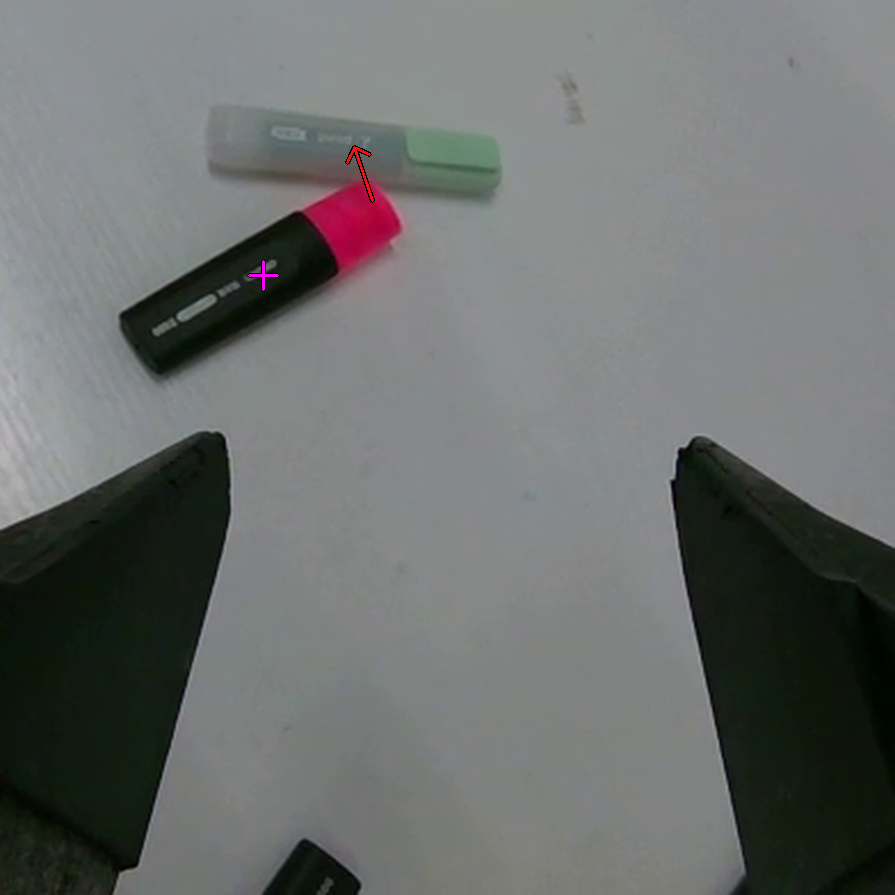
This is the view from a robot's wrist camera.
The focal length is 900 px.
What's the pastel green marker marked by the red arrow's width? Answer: Around 2.2 centimeters
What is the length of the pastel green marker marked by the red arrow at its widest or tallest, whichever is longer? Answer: Around 11.6 centimeters
